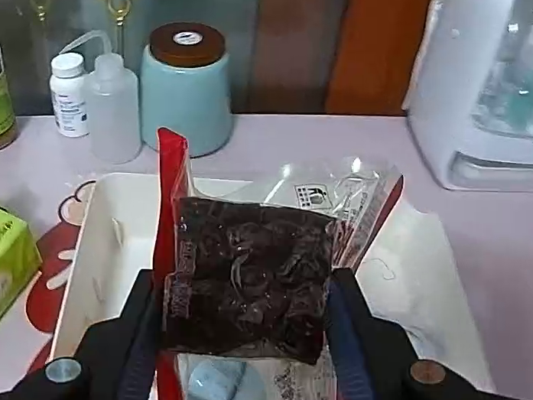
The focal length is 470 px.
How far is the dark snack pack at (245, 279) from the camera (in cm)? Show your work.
Real size: about 3.9 cm
Opposite edges: (236, 357), (255, 203)
Size in the image = sqrt((255 - 236)^2 + (357 - 203)^2) = 155 px
Distance = focal length * real size / size in the image = 470 * 3.9 / 155 = 11.8 cm
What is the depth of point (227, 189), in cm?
42.1
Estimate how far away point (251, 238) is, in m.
0.116
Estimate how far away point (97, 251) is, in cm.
39.9
